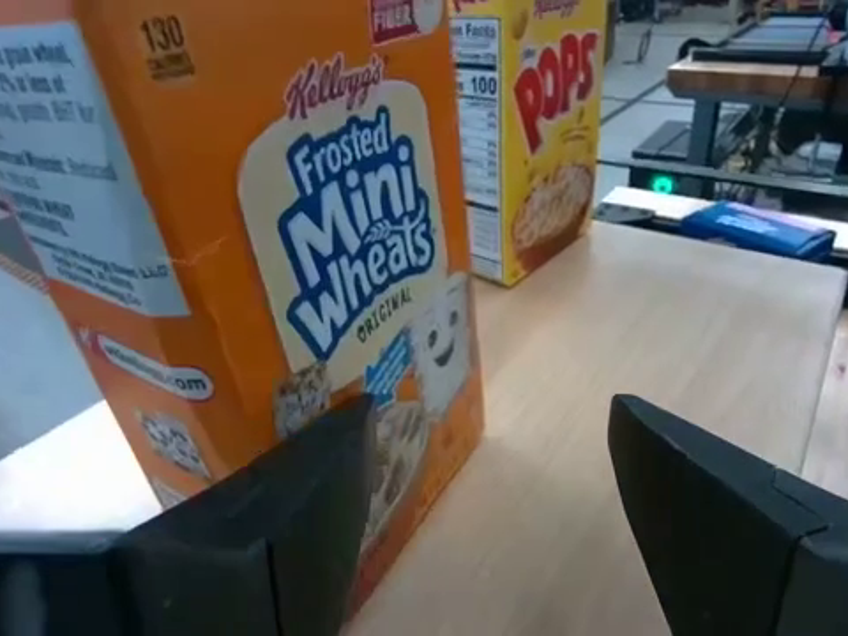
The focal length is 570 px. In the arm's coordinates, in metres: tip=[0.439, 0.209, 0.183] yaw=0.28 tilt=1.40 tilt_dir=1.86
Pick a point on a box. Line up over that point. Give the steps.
Box: pixel (529, 46)
Where the gripper would land: (505, 567)
Gap right in the image ≈ 0.021 m
Gap up in the image ≈ 0.129 m
Image right, in the arm's axes = (cos(yaw), sin(yaw)) = (cos(0.28), sin(0.28)) = (0.961, 0.276)
Image up, in the arm's axes = (-sin(yaw), cos(yaw)) = (-0.276, 0.961)
Move = gap right * image right + gap up * image up = 0.021 * (0.961, 0.276) + 0.129 * (-0.276, 0.961) = (-0.015, 0.130) m
Goal = tip + move = (0.439, 0.209) + (-0.015, 0.130) = (0.424, 0.339) m
Length of the move = sqrt((-0.015)^2 + 0.130^2) = 0.131 m
Lined up before the move (within 0.02 m)? 0.131 >= 0.02, so no
